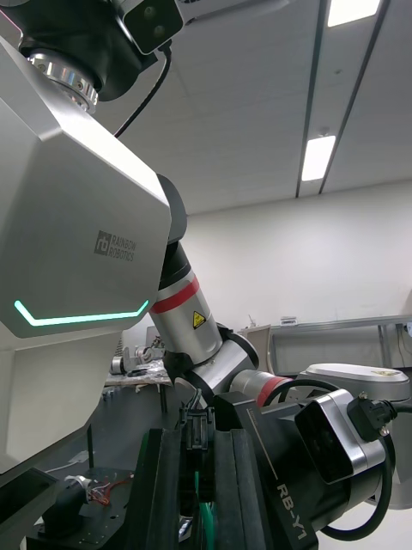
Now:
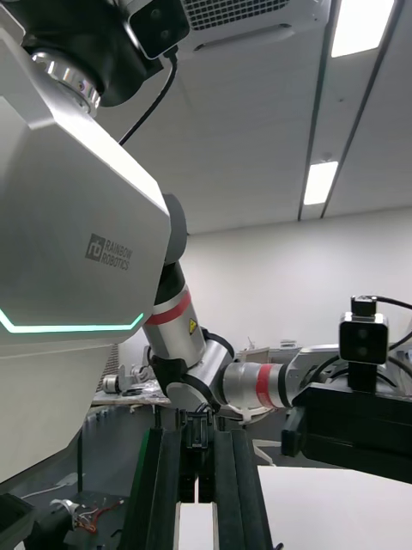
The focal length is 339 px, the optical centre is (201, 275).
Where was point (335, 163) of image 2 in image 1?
[332, 138]
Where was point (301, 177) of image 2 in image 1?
[298, 153]
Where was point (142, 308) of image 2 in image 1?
[147, 295]
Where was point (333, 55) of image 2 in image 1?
[329, 24]
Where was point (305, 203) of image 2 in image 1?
[303, 179]
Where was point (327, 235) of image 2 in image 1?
[325, 212]
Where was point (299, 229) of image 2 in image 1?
[298, 206]
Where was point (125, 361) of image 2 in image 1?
[129, 343]
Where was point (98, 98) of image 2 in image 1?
[96, 95]
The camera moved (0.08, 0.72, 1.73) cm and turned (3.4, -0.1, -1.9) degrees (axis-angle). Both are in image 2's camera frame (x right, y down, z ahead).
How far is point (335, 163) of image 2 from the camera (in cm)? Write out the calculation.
Same point in image 1: (332, 138)
Lens distortion: small
With the camera's turn undone = (332, 138) rotated by (-3.4, 0.1, 1.9) degrees = (334, 165)
Parallax in y = 165 - 163 = 2 px, too small to triangulate
Estimated depth: about 362.9 cm
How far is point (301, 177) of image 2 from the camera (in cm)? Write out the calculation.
Same point in image 1: (298, 153)
Lens distortion: small
With the camera's turn undone = (298, 153) rotated by (-3.4, 0.1, 1.9) degrees = (300, 178)
Parallax in x = 300 - 301 = -1 px, too small to triangulate
Estimated depth: about 392.8 cm
